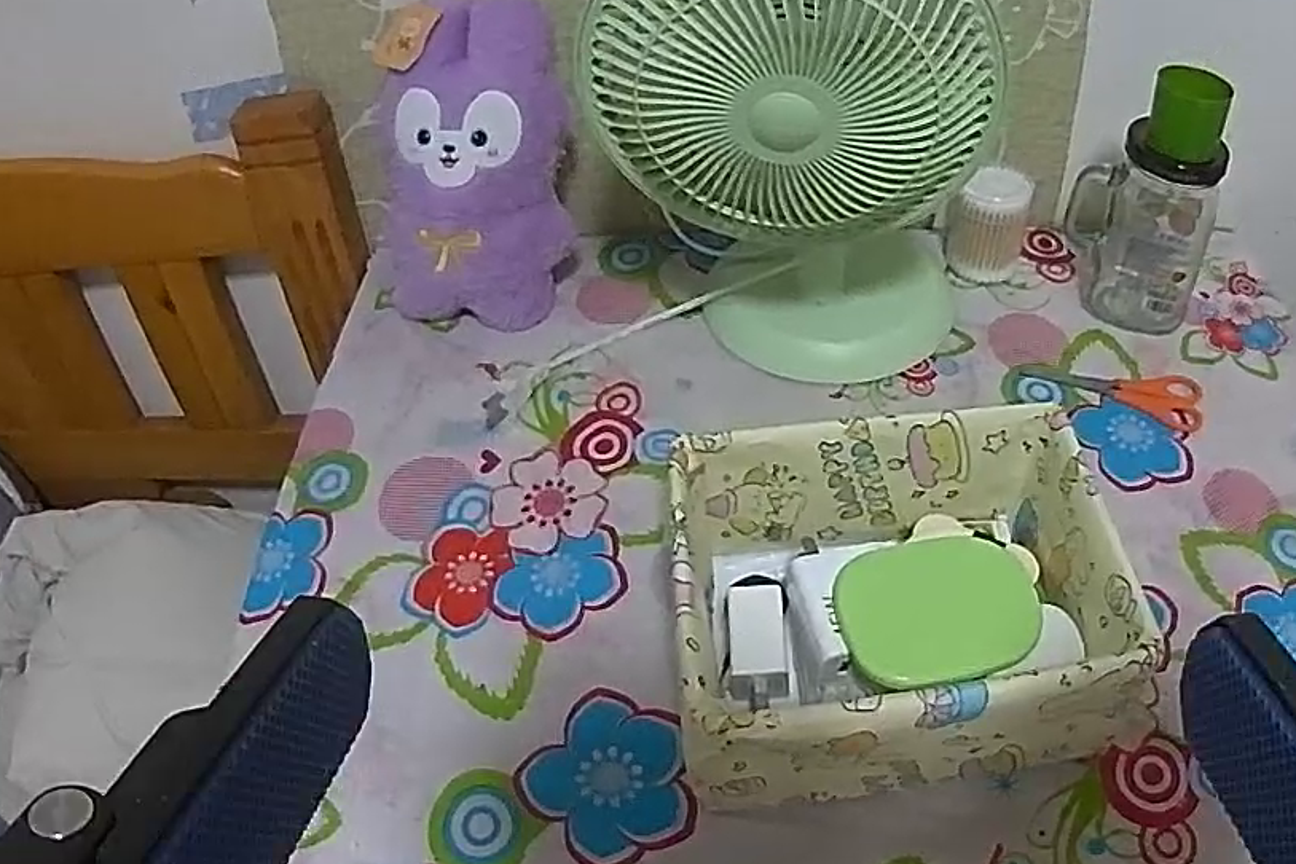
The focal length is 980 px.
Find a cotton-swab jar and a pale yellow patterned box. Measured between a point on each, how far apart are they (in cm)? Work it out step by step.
Cotton-swab jar: at (990, 225), depth: about 68.1 cm
Pale yellow patterned box: at (1094, 568), depth: about 42.0 cm
Offset in the image plane: about 18.2 cm
Depth offset = 68.1 - 42.0 = 26.1 cm
Distance = sqrt(offset in the image plane^2 + depth offset^2) = sqrt(18.2^2 + 26.1^2) = 31.8 cm
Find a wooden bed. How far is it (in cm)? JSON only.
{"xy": [10, 297], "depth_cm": 70.3}
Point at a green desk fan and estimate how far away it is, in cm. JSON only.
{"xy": [791, 121], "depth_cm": 46.2}
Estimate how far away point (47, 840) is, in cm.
6.1
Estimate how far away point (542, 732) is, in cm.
43.9
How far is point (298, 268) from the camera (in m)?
0.705
